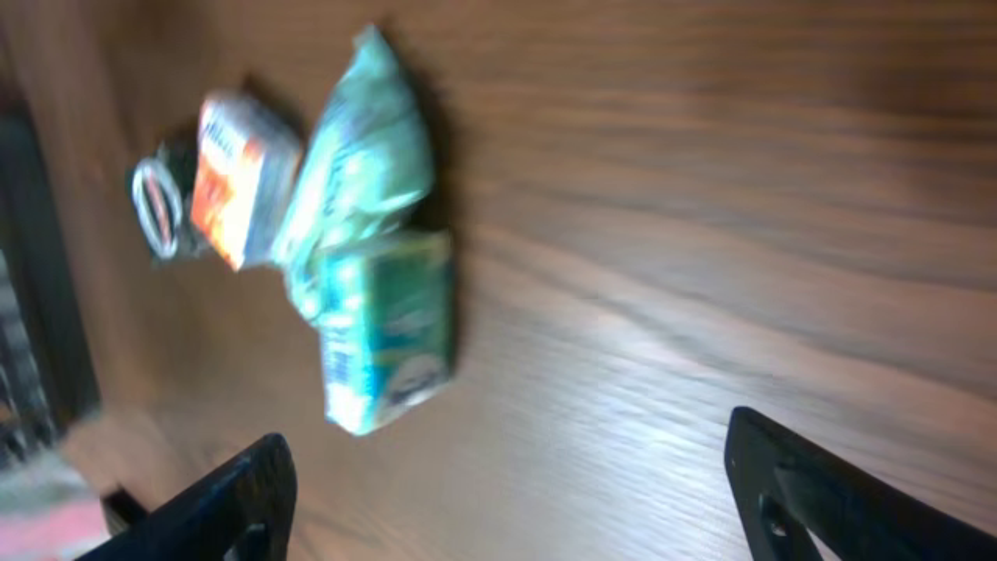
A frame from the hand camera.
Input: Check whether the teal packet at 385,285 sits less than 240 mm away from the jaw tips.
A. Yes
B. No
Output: A
